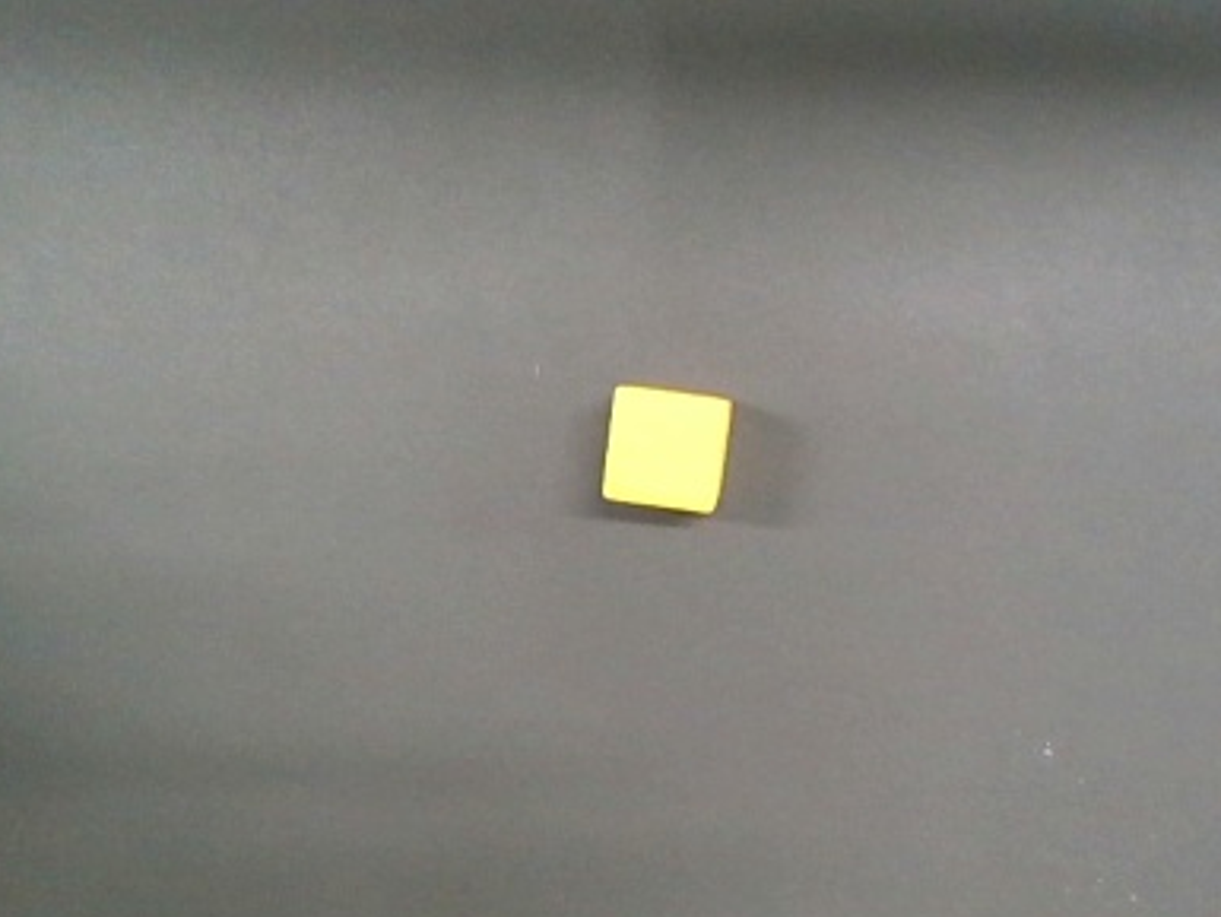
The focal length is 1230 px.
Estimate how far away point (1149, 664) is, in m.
0.588
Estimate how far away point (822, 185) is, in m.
0.569
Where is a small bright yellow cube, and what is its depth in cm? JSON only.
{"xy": [670, 436], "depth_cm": 53.9}
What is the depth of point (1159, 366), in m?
0.572
